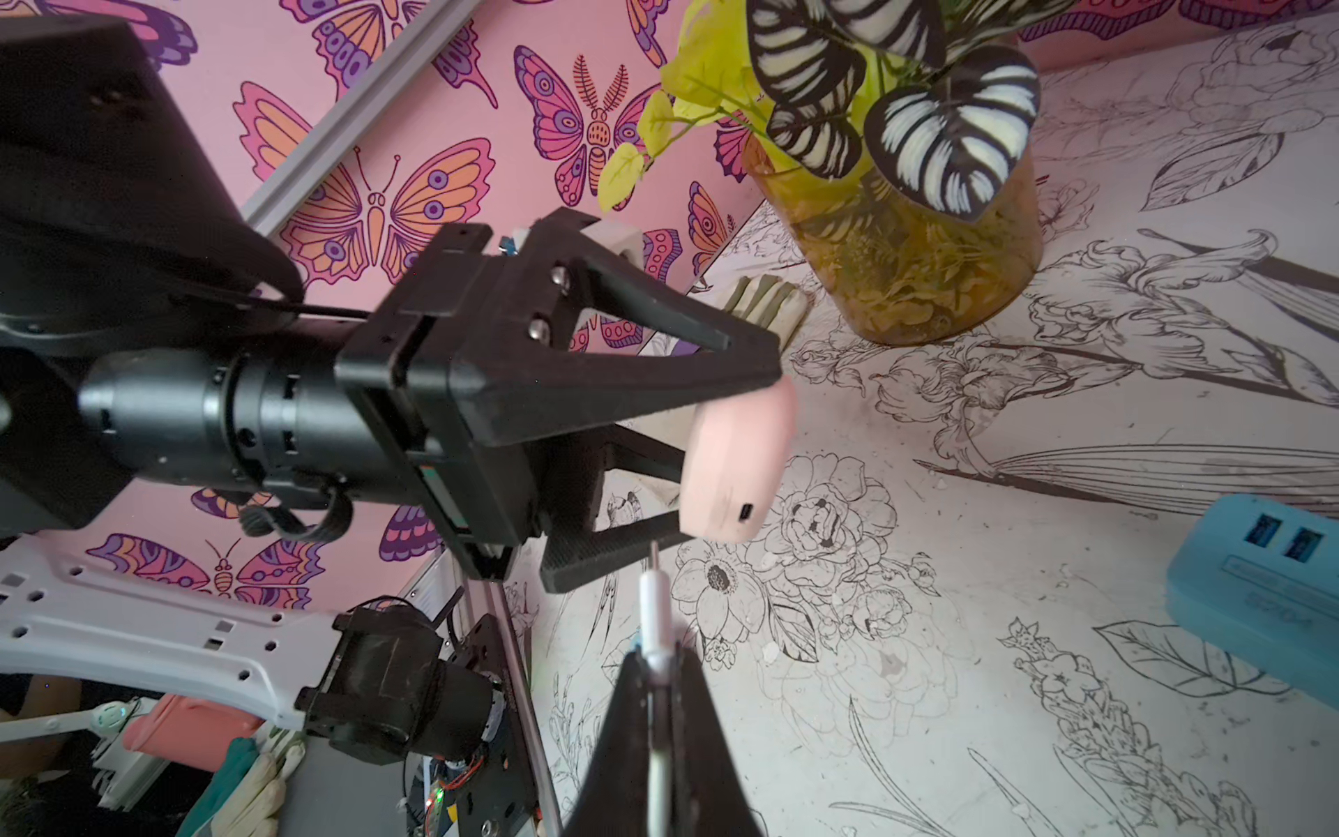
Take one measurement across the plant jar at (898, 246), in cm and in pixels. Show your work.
Actual size ≈ 16.5 cm
Endpoints: (798, 243), (1041, 251)
Apparent size = √((1041 - 798)² + (251 - 243)²) = 243 px
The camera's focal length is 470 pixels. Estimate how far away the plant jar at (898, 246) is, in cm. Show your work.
Distance = focal length × actual size / apparent size = 470 × 16.5 / 243 = 31.9 cm
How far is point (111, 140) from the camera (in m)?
0.10
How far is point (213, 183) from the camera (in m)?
0.12
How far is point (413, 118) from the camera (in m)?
0.53
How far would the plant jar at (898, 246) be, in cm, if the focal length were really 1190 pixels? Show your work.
Distance = focal length × actual size / apparent size = 1190 × 16.5 / 243 = 80.8 cm
